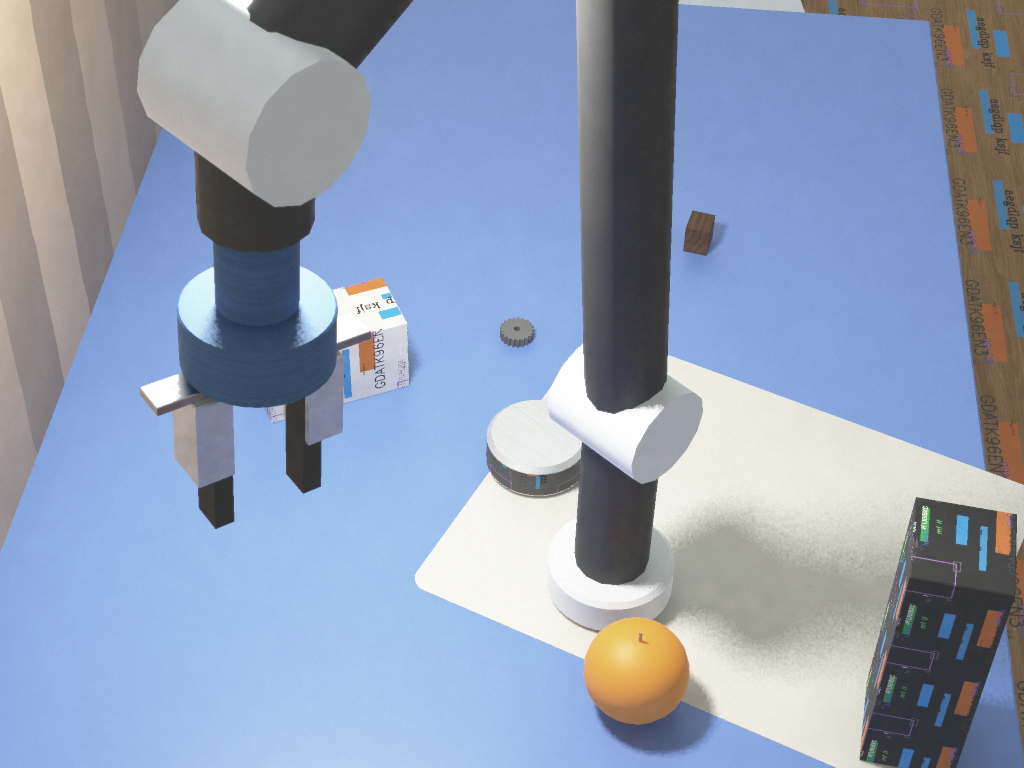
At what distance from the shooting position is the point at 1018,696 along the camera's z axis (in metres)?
2.299

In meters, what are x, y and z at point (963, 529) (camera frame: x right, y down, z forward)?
(0.300, 0.097, 1.201)

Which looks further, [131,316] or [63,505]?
[131,316]

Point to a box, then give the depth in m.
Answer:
[939,634], 1.204 m

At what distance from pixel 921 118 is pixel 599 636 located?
80.8 cm

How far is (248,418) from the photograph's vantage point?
1.553 meters

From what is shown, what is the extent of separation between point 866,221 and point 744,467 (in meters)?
0.359

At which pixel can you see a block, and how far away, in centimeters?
[699, 233], 170.0 centimeters

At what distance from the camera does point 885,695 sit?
1261mm

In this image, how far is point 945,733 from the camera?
127.6cm

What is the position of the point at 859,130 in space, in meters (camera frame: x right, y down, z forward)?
(0.357, -0.261, 1.862)

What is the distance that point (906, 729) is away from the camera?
1282mm

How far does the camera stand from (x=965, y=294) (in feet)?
9.325

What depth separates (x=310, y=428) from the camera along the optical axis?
99.3 centimetres

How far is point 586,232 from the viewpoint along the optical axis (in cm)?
114.4

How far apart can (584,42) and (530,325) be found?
24.25 inches

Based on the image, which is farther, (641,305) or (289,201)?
(641,305)

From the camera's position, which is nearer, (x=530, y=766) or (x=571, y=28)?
(x=530, y=766)

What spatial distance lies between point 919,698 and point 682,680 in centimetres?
16.8
